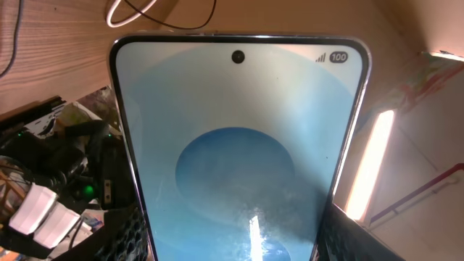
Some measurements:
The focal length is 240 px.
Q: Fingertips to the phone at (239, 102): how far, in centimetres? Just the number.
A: 5.0
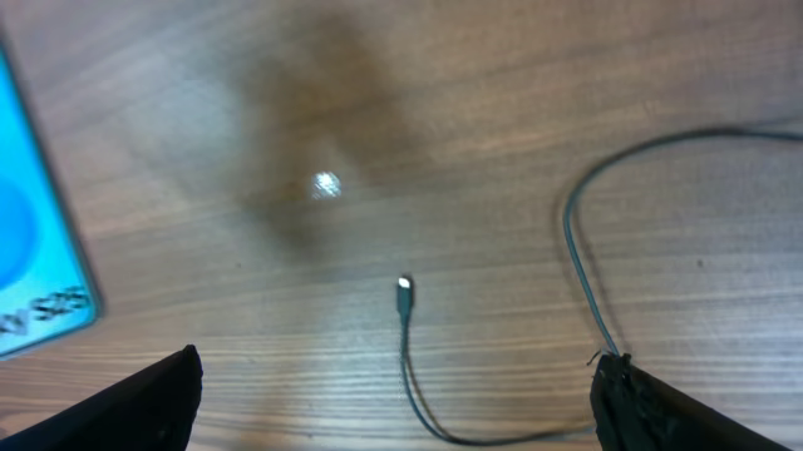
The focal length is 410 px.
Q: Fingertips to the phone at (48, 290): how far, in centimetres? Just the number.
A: 14.9
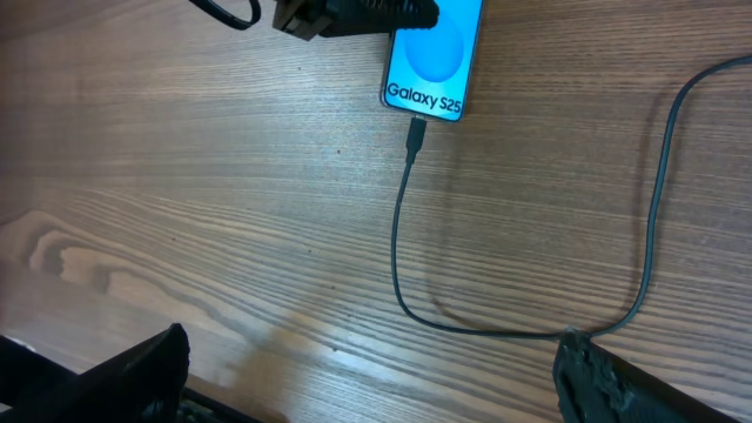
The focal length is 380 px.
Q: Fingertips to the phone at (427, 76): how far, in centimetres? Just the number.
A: 23.4
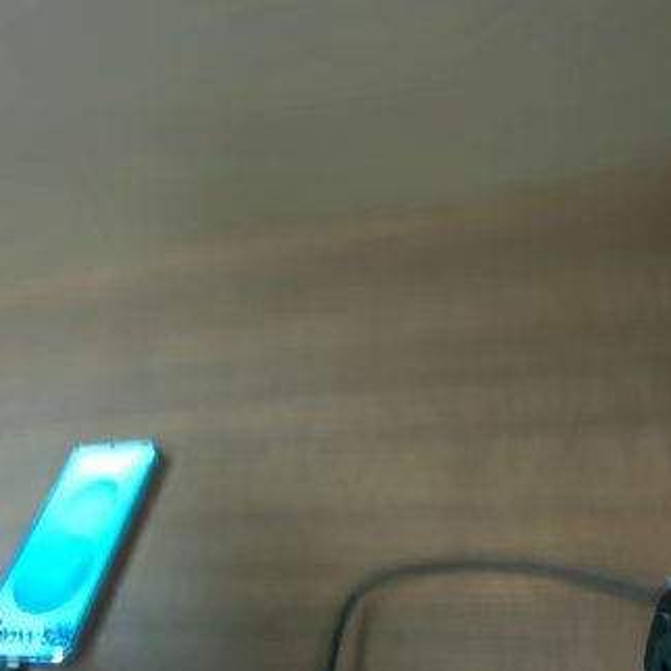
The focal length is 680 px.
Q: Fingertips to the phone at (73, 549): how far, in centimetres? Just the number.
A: 33.8
